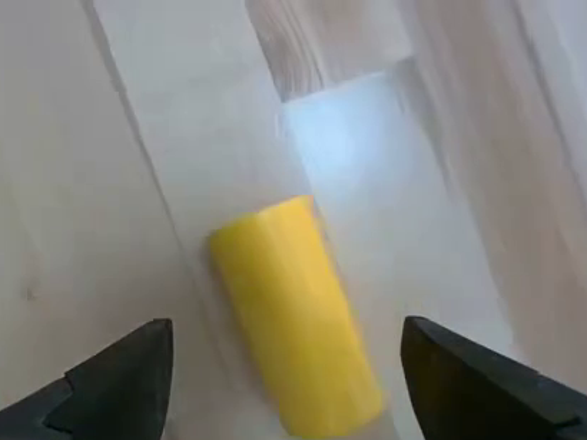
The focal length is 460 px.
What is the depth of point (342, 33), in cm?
14.2
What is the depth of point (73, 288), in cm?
14.5
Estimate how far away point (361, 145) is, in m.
0.143
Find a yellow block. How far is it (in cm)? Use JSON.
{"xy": [297, 318], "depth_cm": 11.9}
